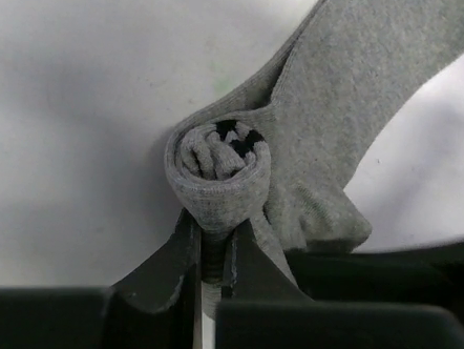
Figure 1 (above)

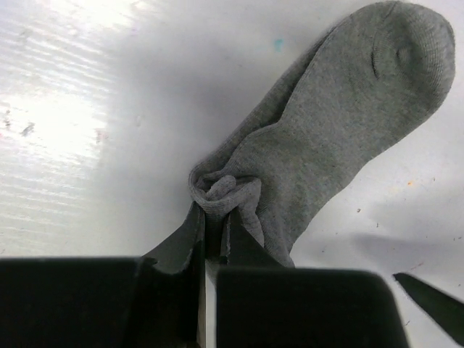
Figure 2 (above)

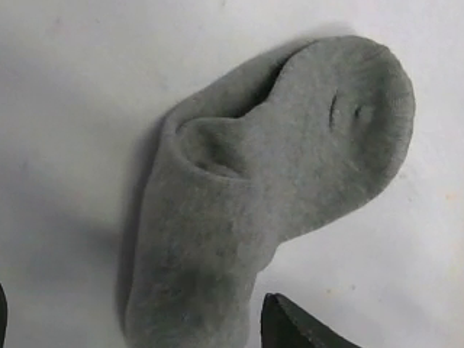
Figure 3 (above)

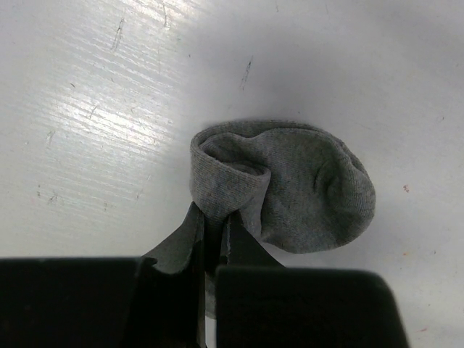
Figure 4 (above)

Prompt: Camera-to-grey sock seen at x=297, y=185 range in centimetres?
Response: about 16.6 cm

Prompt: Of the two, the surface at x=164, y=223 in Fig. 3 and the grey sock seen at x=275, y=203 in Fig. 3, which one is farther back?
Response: the grey sock seen at x=275, y=203 in Fig. 3

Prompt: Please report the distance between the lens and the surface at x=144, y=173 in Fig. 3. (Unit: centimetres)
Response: about 19.9 cm

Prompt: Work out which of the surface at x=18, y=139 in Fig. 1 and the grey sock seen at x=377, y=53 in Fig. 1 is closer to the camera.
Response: the surface at x=18, y=139 in Fig. 1

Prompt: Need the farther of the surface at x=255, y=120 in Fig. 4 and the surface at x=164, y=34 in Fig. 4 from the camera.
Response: the surface at x=255, y=120 in Fig. 4

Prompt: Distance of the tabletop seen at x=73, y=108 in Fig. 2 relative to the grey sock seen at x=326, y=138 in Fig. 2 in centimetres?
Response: about 13.2 cm

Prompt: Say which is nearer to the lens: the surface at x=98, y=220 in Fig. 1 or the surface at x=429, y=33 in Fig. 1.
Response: the surface at x=98, y=220 in Fig. 1

